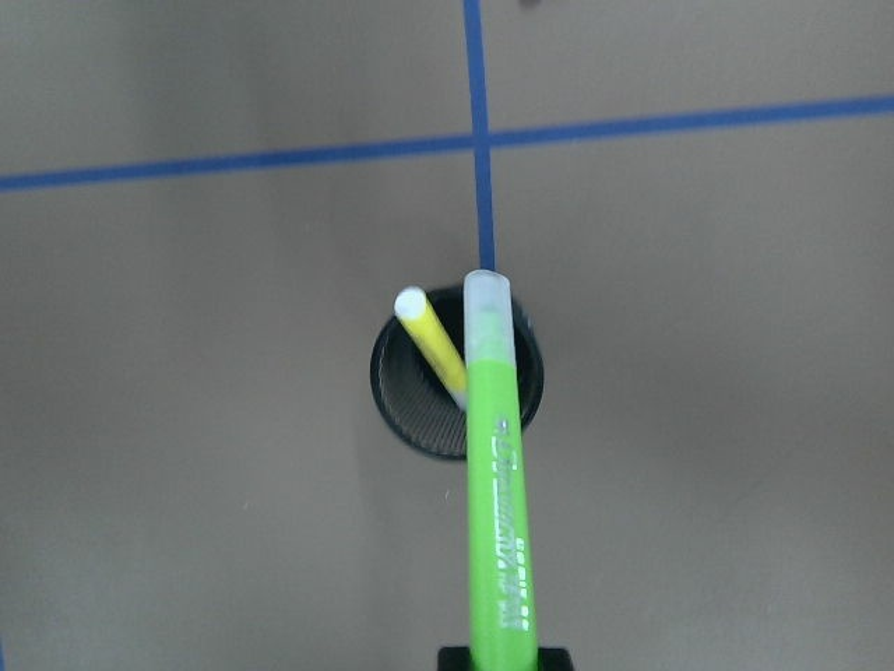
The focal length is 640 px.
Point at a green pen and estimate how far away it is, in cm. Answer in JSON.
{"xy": [500, 586], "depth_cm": 16.4}
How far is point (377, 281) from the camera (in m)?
0.431
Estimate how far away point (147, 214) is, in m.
0.445
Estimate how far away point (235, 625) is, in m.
0.475
